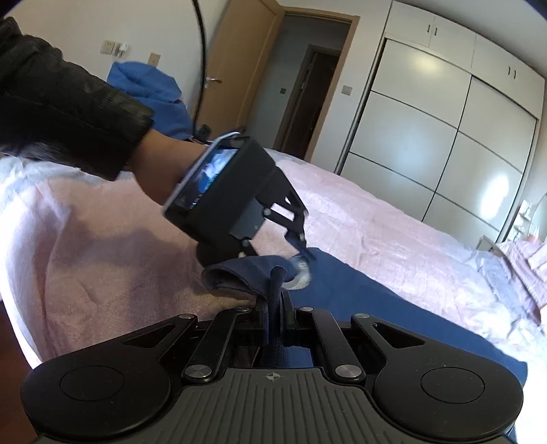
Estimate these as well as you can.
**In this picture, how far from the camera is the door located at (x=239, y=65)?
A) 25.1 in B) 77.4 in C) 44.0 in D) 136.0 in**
B) 77.4 in

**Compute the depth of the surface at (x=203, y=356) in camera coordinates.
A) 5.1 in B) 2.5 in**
B) 2.5 in

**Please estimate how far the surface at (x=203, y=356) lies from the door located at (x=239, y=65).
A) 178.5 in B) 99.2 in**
B) 99.2 in

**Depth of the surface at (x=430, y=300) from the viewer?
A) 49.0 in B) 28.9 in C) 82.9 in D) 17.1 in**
D) 17.1 in

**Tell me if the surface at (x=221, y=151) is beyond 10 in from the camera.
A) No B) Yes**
A) No

